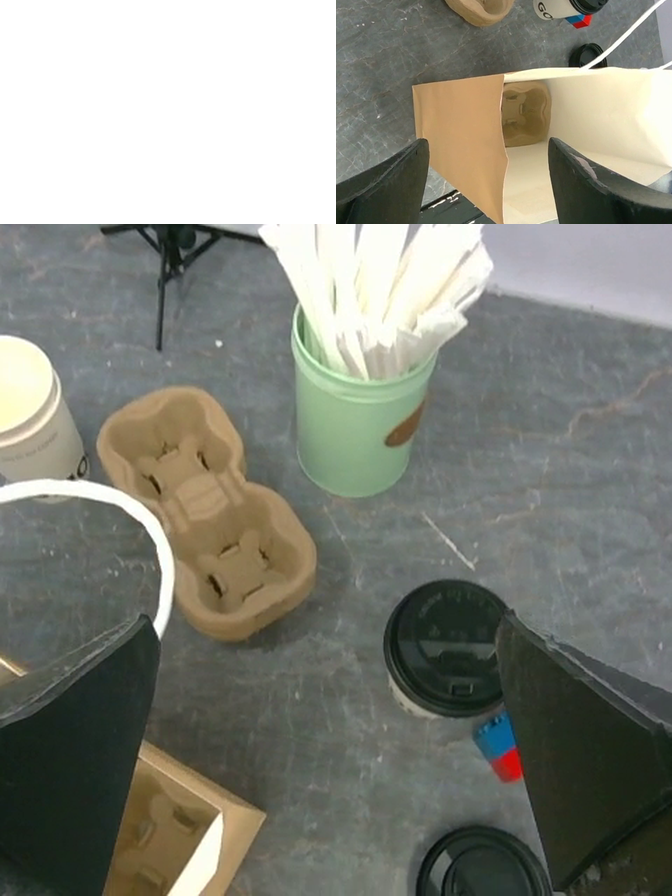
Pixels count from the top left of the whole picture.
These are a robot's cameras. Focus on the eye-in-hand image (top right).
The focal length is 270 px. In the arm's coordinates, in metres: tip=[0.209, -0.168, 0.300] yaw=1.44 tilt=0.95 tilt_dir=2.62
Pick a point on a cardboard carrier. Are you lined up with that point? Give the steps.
Cardboard carrier: at (525, 113)
Where the gripper would land, going straight down: (398, 116)
Offset right in the picture ≈ 0.213 m
Offset up in the picture ≈ 0.001 m
Picture right, in the arm's axes = (cos(yaw), sin(yaw)) = (cos(1.44), sin(1.44)) = (0.130, 0.991)
Picture up, in the arm's axes = (-sin(yaw), cos(yaw)) = (-0.991, 0.130)
Move = offset right × picture right + offset up × picture up = 0.213 × (0.130, 0.991) + 0.001 × (-0.991, 0.130) = (0.027, 0.211) m
Goal = tip + move = (0.209, -0.168) + (0.027, 0.211) = (0.236, 0.043) m
Length of the move = √(0.027² + 0.211²) = 0.213 m
Lined up (within 0.02 m)? 0.213 ≥ 0.02, so no
